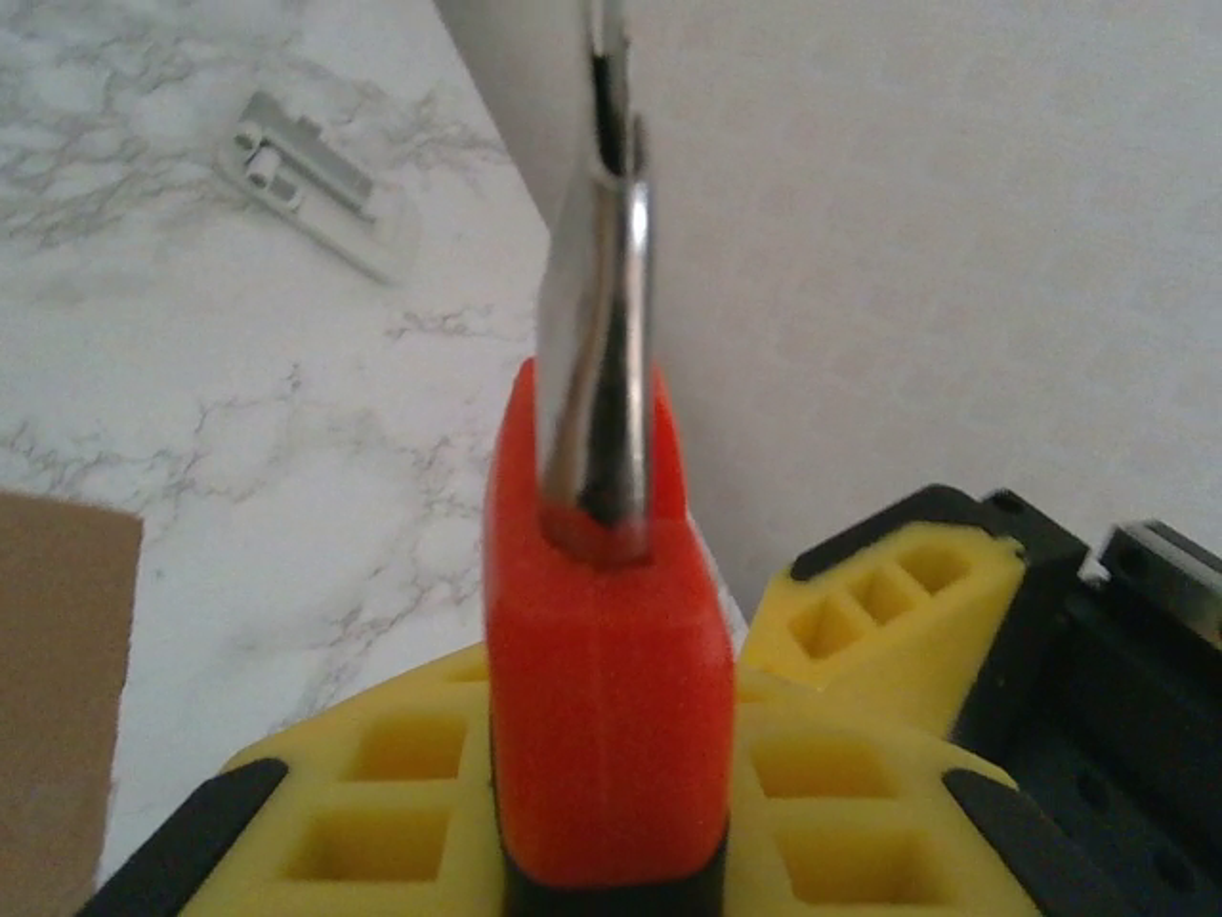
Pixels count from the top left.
[INFO] physical length of the small white bracket: 4.4 inches
